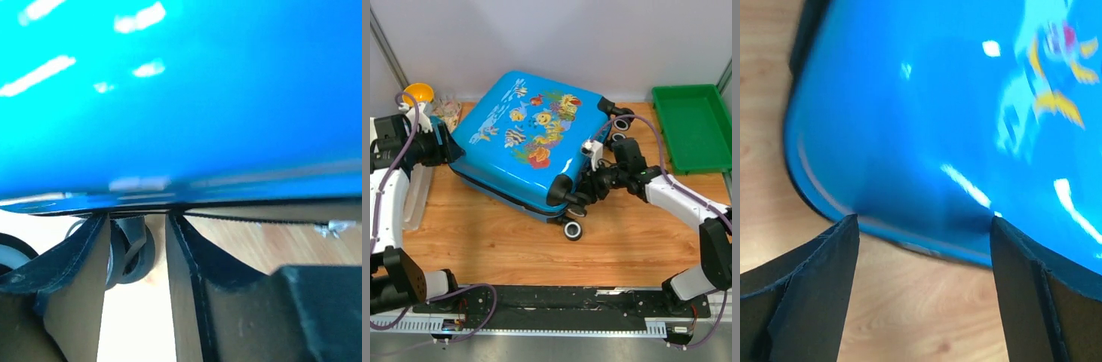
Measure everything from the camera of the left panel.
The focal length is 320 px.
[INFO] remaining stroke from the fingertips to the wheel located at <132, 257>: 0.030 m
